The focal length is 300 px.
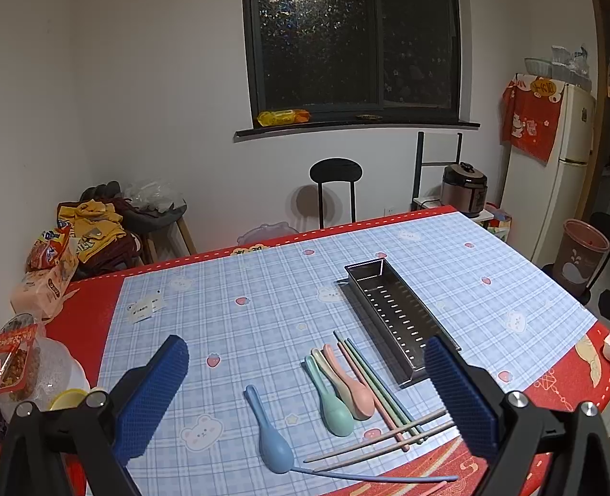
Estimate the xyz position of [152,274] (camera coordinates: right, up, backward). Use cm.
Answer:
(-40.0, -6.7, -69.9)

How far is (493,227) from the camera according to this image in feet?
5.636

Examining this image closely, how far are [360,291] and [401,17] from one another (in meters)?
1.703

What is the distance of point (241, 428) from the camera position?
361 millimetres

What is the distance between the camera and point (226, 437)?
1.142 feet

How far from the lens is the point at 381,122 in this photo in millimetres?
1488

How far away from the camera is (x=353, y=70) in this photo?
141.1 cm

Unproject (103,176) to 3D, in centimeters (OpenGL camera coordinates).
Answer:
(-99.1, 35.8, -117.4)

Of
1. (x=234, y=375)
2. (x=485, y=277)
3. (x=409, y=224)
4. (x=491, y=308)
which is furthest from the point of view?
(x=409, y=224)

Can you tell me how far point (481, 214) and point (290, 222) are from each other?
1138 mm

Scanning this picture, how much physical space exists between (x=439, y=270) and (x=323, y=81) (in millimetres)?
1221

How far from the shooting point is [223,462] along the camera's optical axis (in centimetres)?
31.2

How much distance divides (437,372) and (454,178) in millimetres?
1624

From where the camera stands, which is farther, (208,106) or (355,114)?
(355,114)

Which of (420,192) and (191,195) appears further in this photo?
(420,192)

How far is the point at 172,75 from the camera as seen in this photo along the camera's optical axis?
42.60 inches

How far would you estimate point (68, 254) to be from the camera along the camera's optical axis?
680 millimetres
